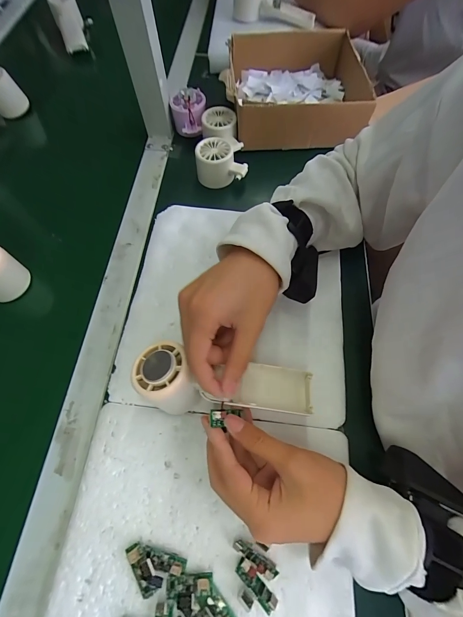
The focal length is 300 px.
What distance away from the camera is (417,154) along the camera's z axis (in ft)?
0.77

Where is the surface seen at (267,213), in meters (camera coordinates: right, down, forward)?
(0.032, -0.086, 0.268)

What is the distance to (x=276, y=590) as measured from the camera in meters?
0.24

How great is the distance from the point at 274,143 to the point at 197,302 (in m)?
0.36

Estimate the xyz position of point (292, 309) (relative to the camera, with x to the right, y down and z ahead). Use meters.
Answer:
(0.072, 0.002, 0.353)

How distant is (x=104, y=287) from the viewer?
0.38 meters

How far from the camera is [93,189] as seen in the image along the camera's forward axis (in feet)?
2.36

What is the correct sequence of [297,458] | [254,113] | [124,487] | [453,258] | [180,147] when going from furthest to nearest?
[180,147] > [254,113] > [124,487] > [297,458] > [453,258]

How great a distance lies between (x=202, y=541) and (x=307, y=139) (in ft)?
1.74

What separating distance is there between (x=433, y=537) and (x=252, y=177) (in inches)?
20.31

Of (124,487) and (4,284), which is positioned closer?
(124,487)

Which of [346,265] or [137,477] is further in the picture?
[346,265]

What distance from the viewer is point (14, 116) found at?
52.7 centimetres

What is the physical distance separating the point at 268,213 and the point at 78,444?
296mm

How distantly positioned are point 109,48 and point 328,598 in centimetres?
90.4

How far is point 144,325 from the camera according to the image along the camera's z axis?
347 mm

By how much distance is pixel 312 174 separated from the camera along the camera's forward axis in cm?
32.7

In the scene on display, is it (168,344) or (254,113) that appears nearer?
(168,344)

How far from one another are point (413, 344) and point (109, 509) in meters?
0.30

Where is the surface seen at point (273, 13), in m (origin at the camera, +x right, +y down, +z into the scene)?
(0.080, -0.565, 0.567)

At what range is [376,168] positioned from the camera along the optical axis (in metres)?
0.29

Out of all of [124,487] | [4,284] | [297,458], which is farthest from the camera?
[4,284]

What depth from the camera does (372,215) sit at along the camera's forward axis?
12.90 inches
